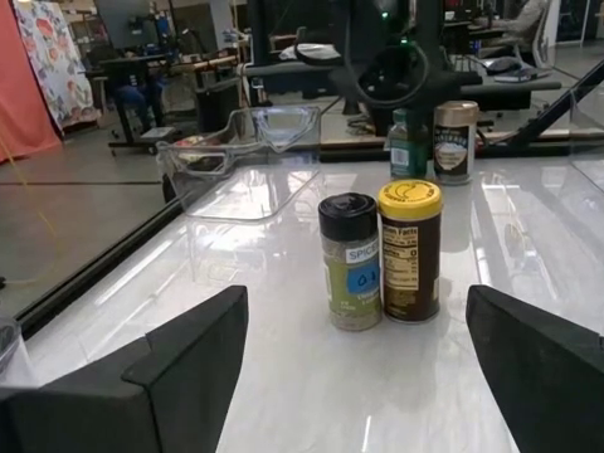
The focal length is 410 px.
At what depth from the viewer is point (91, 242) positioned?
2.805m

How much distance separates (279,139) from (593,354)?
55.5 cm

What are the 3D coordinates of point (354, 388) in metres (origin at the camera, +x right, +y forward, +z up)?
(0.037, 0.282, -0.113)

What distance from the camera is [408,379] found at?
0.924 feet

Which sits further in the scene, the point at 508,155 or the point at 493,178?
the point at 508,155

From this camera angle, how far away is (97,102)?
5.495m

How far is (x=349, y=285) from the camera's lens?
315 mm

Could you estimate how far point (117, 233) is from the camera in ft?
9.483

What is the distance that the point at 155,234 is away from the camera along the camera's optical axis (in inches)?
21.86

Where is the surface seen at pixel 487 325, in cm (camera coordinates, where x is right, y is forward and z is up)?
(4.3, 9.2, -2.3)

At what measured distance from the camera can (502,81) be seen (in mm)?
1011

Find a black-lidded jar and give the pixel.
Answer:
[351,262]

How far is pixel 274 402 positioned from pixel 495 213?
36.0cm

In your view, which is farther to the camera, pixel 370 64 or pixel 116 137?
pixel 116 137

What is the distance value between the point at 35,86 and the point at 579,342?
569.9 cm

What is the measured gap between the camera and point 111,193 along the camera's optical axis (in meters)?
3.689

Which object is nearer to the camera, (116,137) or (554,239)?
(554,239)

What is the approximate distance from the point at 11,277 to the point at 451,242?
2.800m

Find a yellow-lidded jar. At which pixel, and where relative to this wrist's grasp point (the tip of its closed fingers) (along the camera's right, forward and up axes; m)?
[408, 249], offset (0.065, 0.195, 0.003)
